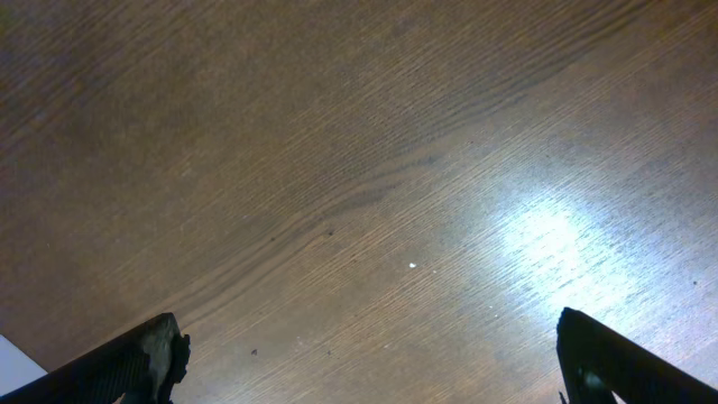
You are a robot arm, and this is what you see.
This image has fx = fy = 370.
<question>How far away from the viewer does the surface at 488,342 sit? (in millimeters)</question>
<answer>306 millimeters</answer>
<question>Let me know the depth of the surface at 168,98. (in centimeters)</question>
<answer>25 centimeters</answer>
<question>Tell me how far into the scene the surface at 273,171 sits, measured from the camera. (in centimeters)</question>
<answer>26 centimeters</answer>
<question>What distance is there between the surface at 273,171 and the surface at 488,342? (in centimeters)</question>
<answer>23 centimeters</answer>
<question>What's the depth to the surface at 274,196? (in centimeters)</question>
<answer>27 centimeters</answer>
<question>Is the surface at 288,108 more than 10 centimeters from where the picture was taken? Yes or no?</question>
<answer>yes</answer>
